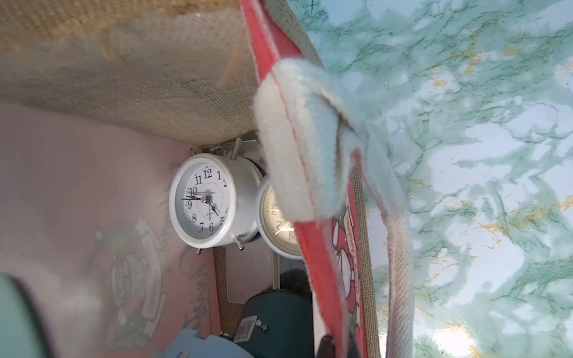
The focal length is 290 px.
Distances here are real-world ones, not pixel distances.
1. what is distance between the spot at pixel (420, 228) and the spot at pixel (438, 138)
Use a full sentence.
A string stretched from the spot at pixel (420, 228) to the spot at pixel (438, 138) would measure 8.6 cm.
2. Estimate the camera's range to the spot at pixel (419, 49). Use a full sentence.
From where the picture was taken, the spot at pixel (419, 49) is about 28.6 cm away.
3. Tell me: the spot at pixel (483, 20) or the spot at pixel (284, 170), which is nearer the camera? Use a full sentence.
Between the spot at pixel (483, 20) and the spot at pixel (284, 170), the lens is nearest to the spot at pixel (284, 170).
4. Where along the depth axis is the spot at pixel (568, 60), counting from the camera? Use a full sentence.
The spot at pixel (568, 60) appears at a camera distance of 24.6 cm.
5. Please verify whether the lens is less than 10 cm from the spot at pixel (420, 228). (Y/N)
N
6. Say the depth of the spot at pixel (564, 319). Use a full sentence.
Measured from the camera, the spot at pixel (564, 319) is 23.8 cm away.
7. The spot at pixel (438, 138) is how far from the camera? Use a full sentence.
The estimated depth of the spot at pixel (438, 138) from the camera is 27.7 cm.
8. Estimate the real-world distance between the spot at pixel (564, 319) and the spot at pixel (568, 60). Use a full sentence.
A string stretched from the spot at pixel (564, 319) to the spot at pixel (568, 60) would measure 22.8 cm.
